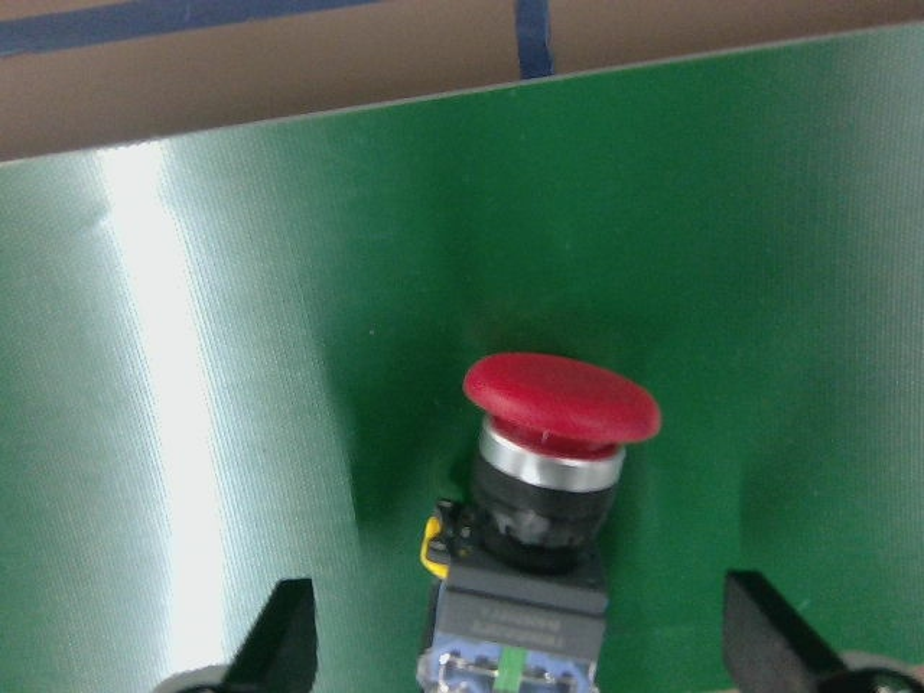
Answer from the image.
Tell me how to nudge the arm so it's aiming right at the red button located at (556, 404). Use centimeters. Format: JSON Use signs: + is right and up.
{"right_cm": 0.6, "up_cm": 4.9}
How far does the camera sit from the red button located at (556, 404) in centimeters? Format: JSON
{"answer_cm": 13.1}
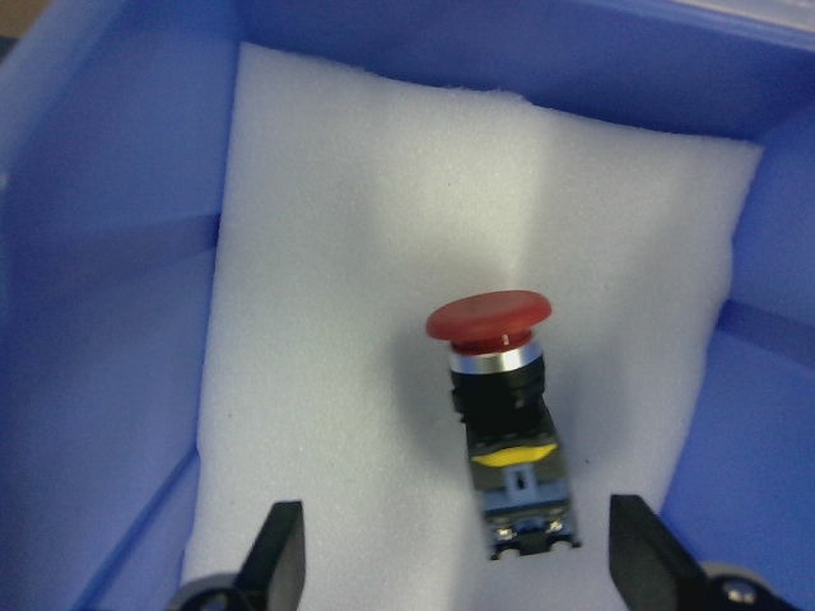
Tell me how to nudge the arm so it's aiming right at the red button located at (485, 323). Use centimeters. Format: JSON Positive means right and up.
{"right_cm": 1.0, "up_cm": 5.1}
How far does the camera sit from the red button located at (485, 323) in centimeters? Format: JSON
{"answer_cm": 17.2}
